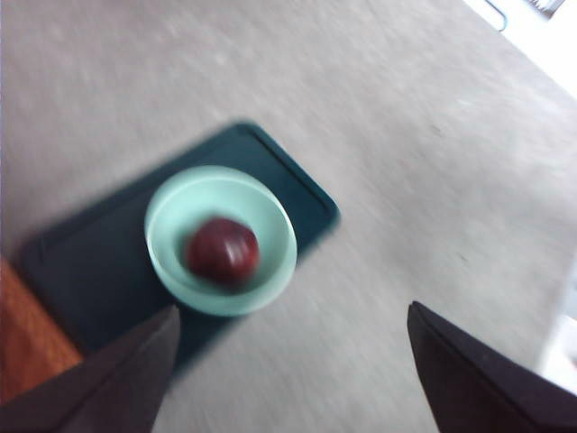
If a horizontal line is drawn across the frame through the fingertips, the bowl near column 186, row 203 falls above it.
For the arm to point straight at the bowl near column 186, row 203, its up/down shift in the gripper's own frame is 5 centimeters down.
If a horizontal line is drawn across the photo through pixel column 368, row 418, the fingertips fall above it.
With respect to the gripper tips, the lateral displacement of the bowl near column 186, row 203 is 10 centimeters left.
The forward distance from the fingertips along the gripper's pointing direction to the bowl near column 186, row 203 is 24 centimeters.
